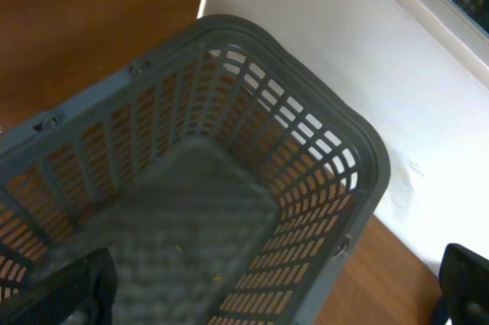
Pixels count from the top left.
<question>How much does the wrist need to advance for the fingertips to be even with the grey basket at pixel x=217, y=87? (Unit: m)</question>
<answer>Around 0.415 m</answer>
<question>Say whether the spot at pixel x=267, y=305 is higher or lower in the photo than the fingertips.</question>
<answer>Lower</answer>
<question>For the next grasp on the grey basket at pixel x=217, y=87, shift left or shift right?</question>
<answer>Left</answer>
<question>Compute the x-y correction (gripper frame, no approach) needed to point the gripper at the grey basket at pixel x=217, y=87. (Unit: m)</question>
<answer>Left by 0.097 m / down by 0.065 m</answer>
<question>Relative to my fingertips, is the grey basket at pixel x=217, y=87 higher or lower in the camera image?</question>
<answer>Higher</answer>
